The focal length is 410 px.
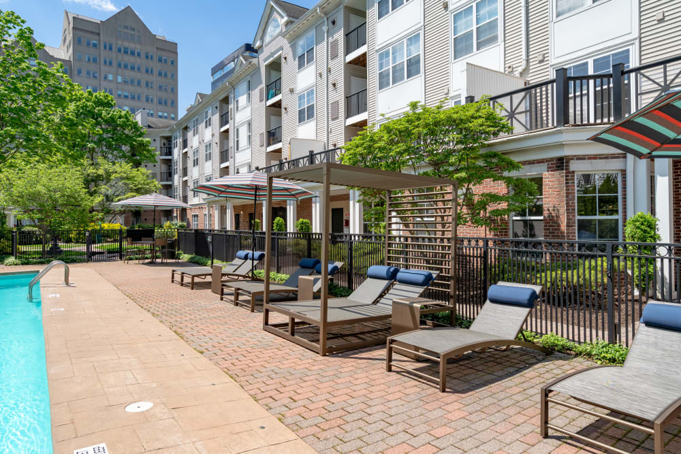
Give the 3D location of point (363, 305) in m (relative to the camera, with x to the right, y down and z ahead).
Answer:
(0.37, 1.27, 6.71)

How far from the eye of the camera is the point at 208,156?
38125mm

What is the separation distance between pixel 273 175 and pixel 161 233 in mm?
20698

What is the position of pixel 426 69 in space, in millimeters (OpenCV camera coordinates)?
(3368, -6149, 16109)

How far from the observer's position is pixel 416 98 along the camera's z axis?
16.5 metres

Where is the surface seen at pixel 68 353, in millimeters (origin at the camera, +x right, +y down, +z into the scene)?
(-3507, 1633, 5312)

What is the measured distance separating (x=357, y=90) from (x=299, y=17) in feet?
31.3

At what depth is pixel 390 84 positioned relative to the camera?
17.8 m

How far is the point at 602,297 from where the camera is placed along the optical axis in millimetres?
5410

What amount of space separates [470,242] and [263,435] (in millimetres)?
5037

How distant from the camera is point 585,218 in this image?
10391 millimetres

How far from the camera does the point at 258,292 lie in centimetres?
820

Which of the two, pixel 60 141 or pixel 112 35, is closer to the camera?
pixel 60 141

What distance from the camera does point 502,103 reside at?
1238 cm

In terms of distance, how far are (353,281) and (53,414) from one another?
6.80 m

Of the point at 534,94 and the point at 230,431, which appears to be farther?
the point at 534,94

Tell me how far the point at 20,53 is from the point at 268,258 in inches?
828

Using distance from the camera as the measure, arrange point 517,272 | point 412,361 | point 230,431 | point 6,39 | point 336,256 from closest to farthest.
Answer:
1. point 230,431
2. point 412,361
3. point 517,272
4. point 336,256
5. point 6,39

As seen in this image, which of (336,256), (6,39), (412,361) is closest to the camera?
(412,361)

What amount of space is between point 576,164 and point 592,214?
1.33 meters

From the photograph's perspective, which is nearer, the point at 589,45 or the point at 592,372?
the point at 592,372

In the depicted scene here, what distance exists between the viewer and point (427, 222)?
23.9 ft

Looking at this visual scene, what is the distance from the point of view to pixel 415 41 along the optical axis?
16688 mm
